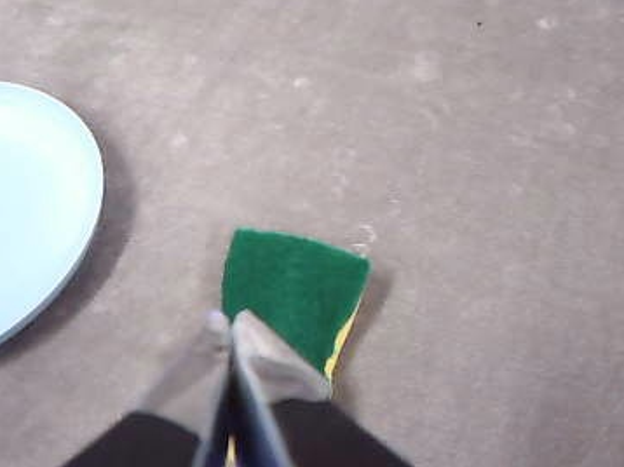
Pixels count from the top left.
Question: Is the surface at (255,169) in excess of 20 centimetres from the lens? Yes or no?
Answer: Yes.

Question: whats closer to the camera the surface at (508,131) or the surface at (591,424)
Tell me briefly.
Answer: The surface at (591,424) is closer to the camera.

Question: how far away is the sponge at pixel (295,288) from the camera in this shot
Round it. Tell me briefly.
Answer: Around 35 centimetres.

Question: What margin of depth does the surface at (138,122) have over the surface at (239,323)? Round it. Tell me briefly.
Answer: The gap is 34 centimetres.

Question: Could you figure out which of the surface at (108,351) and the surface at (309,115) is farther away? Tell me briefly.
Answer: The surface at (309,115) is farther.

